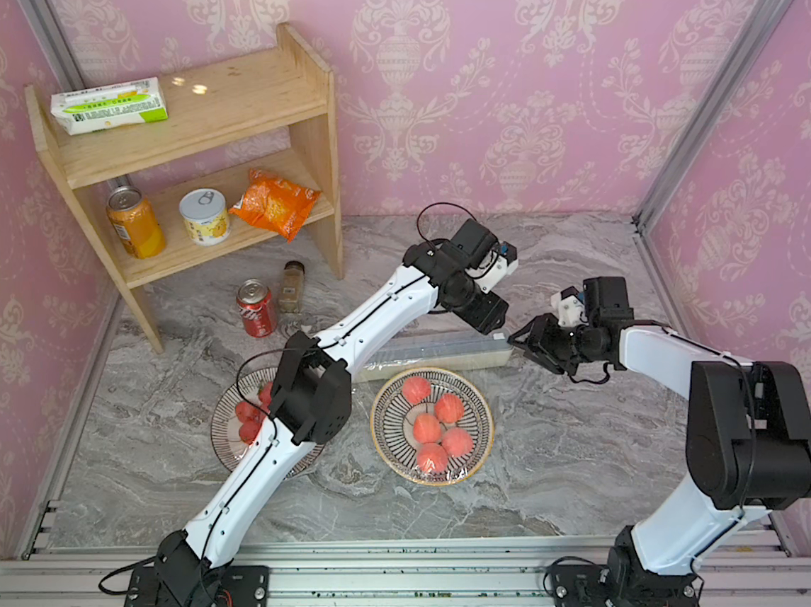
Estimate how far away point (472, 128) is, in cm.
107.1
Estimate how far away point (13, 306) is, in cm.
83.6
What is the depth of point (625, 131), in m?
1.083
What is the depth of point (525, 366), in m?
0.988
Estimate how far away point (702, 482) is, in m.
0.504
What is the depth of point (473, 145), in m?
1.104
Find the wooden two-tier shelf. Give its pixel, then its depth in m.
(243, 160), 1.128 m
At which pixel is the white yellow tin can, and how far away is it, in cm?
(204, 210), 87.0 cm
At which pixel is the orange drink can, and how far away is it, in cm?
(132, 214), 79.7 cm
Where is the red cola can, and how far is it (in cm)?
(256, 303), 95.2 cm
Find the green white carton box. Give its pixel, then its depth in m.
(129, 102), 0.723 m
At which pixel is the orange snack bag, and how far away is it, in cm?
(269, 201), 89.0 cm
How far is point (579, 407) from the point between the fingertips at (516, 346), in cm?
14.9
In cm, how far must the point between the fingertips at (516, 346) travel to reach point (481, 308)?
15.4
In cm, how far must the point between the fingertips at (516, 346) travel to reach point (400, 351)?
21.6
